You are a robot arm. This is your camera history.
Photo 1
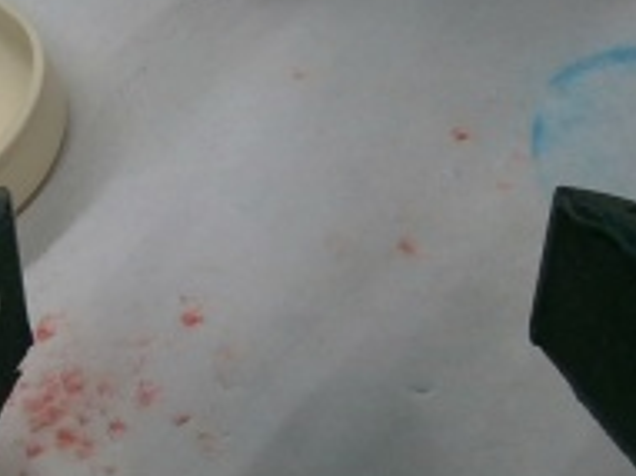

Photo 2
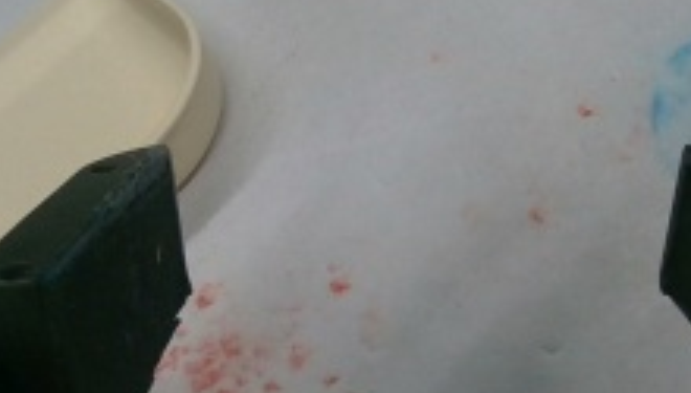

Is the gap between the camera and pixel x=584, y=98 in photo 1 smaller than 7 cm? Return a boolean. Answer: False
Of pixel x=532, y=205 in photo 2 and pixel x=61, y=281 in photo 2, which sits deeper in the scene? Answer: Pixel x=532, y=205 in photo 2.
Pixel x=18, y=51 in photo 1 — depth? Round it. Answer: 18 cm.
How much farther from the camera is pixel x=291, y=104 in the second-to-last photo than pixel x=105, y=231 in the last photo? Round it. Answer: 8 cm.
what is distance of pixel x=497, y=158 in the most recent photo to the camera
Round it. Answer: 16 cm.
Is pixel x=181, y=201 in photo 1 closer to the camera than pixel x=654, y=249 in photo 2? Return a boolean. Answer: False
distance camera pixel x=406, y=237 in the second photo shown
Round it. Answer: 15 cm.
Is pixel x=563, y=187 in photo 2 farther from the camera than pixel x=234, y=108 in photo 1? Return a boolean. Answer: False
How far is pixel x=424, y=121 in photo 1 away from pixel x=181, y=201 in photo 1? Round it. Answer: 6 cm.
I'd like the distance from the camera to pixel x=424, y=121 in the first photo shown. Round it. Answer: 16 cm.
